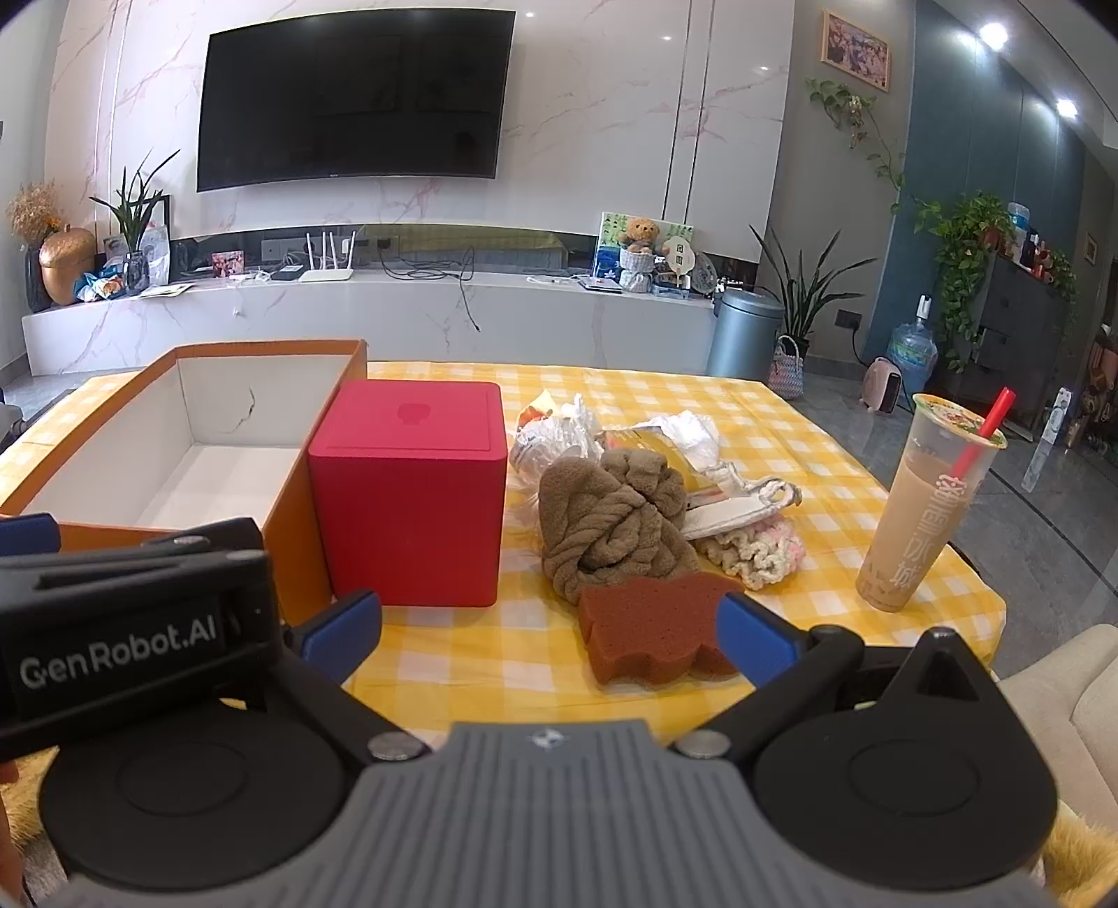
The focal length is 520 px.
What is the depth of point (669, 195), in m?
1.759
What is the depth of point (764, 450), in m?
0.566
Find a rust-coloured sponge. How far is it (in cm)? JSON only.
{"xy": [646, 628], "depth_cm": 29.0}
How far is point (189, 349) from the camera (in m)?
0.395
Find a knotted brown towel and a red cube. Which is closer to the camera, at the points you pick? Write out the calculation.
Knotted brown towel: at (607, 534), depth ≈ 34.1 cm
Red cube: at (409, 462), depth ≈ 26.7 cm
Comparison: 26.7 < 34.1
Closer: red cube
